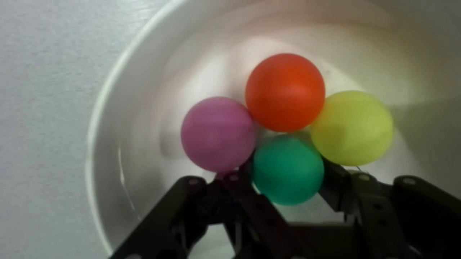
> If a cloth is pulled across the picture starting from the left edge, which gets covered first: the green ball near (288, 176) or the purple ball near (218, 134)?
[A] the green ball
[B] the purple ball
B
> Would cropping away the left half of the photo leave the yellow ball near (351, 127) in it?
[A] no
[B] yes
B
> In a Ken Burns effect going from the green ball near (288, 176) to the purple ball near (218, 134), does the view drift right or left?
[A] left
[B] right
A
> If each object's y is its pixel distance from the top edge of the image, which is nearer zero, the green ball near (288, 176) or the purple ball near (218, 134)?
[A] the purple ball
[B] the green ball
A
